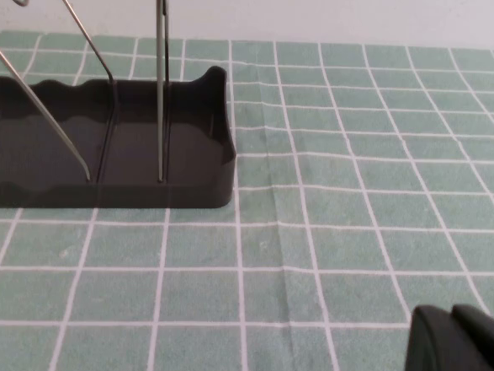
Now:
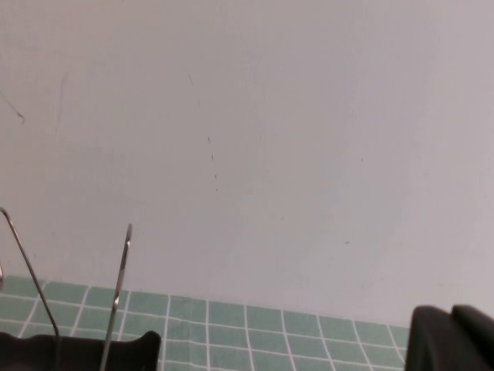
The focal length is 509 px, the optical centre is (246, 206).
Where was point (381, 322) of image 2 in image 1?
[483, 48]
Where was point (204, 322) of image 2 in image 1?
[272, 64]
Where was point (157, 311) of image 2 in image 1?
[218, 56]
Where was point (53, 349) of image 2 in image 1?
[110, 94]
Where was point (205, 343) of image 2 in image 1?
[277, 84]
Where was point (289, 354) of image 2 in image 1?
[376, 88]
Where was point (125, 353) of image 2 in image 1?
[189, 94]
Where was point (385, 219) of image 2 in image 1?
out of view
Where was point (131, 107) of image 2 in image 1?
out of view
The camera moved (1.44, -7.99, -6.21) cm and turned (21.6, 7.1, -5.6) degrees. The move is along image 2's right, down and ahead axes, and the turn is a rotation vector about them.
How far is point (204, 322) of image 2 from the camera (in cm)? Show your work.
Match in image 1: (272, 64)
Lens distortion: small
Corrected for the turn = (272, 64) rotated by (-21.6, -7.1, 5.6) degrees = (212, 260)
Disparity in y = 260 - 322 = -62 px
Pixels from centre = 260 - 206 = 54 px
Depth = (focal length · move down - pixels from centre · move ahead) / disparity = (509 · (-7.99) - 54 · (-6.21)) / (-62) = (-4066.91 - (-335.34)) / (-62) = -3731.57 / (-62) = 60.2 cm
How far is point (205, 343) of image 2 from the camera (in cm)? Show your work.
Match in image 1: (277, 84)
Lens distortion: small
Corrected for the turn = (277, 84) rotated by (-21.6, -7.1, 5.6) degrees = (215, 279)
Disparity in y = 279 - 343 = -64 px
Pixels from centre = 279 - 206 = 73 px
Depth = (focal length · move down - pixels from centre · move ahead) / disparity = (509 · (-7.99) - 73 · (-6.21)) / (-64) = (-4066.91 - (-453.33)) / (-64) = -3613.58 / (-64) = 56.5 cm
